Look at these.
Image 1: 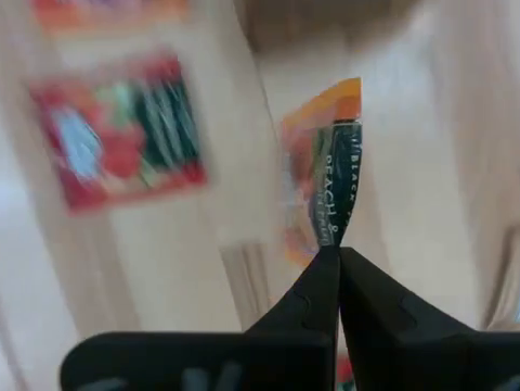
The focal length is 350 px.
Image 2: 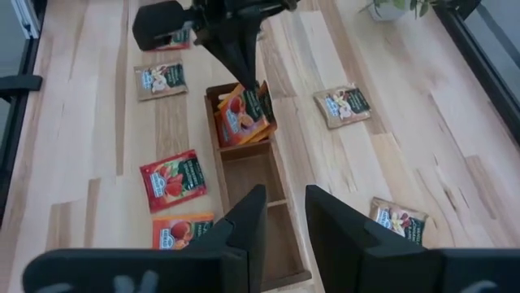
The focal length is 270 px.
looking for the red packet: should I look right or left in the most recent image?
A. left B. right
A. left
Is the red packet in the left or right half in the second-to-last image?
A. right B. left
B. left
